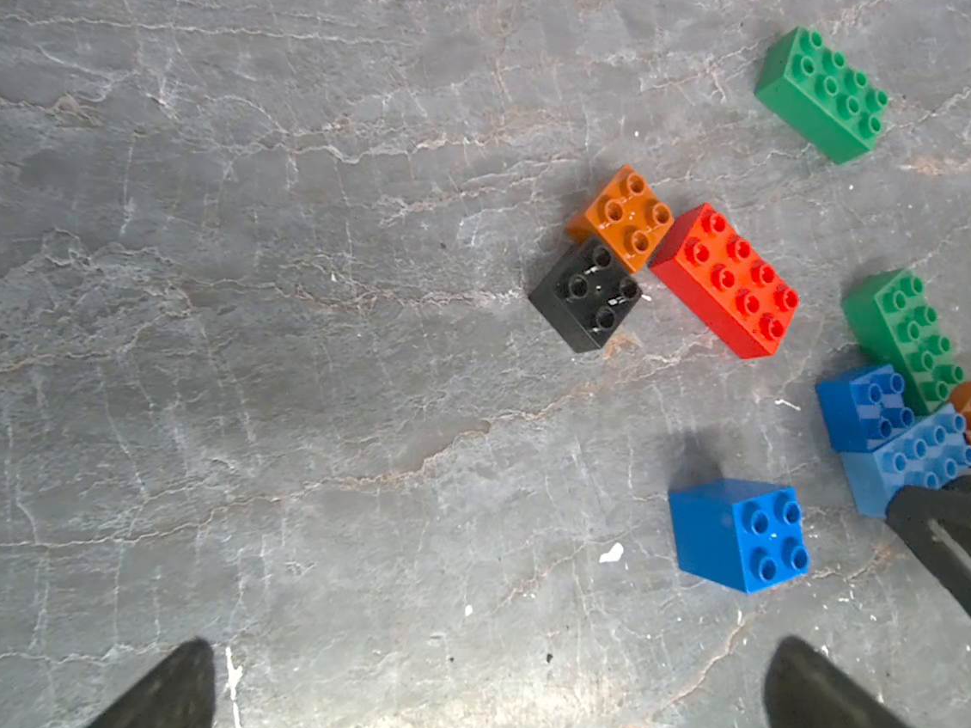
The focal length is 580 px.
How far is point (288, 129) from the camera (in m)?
0.213
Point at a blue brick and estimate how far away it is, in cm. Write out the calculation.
Position in the image: (741, 545)
Edge pixels: (676, 547), (801, 524)
Size in the image = sqrt((801 - 676)**2 + (547 - 524)**2) = 127 px
Physical size ~ 4.9 cm
Depth = focal length * physical size / size in the image = 580 * 4.9 / 127 = 22.4 cm
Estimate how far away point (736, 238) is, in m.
0.258
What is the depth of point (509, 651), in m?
0.220
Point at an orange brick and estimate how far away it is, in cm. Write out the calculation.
Position in the image: (625, 216)
Edge pixels: (596, 197), (651, 252)
Size in the image = sqrt((651 - 596)**2 + (252 - 197)**2) = 78 px
Physical size ~ 3.1 cm
Depth = focal length * physical size / size in the image = 580 * 3.1 / 78 = 23.1 cm
